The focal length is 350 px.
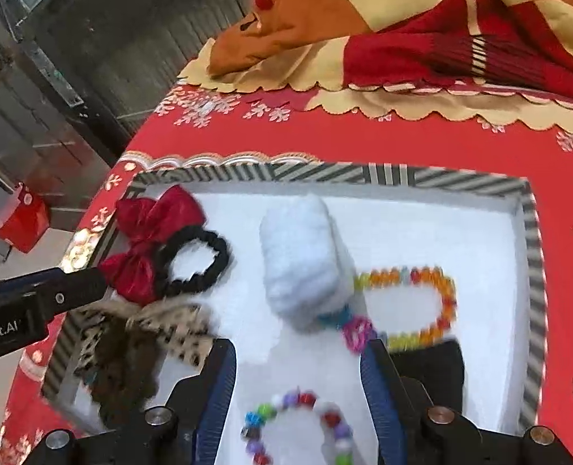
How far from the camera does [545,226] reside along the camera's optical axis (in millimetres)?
198

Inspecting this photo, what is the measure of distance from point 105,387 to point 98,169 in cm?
122.0

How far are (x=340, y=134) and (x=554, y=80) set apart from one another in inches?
9.16

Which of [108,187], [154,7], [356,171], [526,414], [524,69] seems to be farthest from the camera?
[154,7]

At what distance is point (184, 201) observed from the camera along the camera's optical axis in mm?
291

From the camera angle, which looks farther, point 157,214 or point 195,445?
point 157,214

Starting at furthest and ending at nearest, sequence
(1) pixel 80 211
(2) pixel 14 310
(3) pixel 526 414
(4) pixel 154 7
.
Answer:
(1) pixel 80 211 → (4) pixel 154 7 → (3) pixel 526 414 → (2) pixel 14 310

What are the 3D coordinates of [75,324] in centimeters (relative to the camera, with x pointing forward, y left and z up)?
(25.4, 18.3, -7.6)

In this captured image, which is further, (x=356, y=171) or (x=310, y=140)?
(x=310, y=140)

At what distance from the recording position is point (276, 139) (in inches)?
12.98

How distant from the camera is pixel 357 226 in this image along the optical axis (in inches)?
9.54

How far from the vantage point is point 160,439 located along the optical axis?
0.07m

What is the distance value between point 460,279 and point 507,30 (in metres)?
0.30

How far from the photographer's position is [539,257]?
0.15m

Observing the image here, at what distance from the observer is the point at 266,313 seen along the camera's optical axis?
229 millimetres

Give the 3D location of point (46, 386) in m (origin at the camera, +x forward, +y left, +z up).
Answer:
(0.219, 0.202, -0.123)

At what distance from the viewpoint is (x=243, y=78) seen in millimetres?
402

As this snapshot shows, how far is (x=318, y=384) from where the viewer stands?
192 millimetres

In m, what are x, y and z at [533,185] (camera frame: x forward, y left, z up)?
(0.218, -0.188, 0.040)

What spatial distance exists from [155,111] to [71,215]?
1.88 m

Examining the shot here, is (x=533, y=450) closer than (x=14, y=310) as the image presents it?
Yes

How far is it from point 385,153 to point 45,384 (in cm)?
34.5

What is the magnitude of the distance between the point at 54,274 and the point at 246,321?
12.9cm
